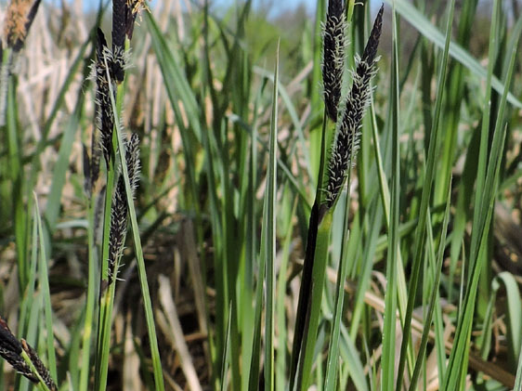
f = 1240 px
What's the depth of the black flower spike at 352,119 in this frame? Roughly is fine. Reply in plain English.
Close to 14 centimetres.

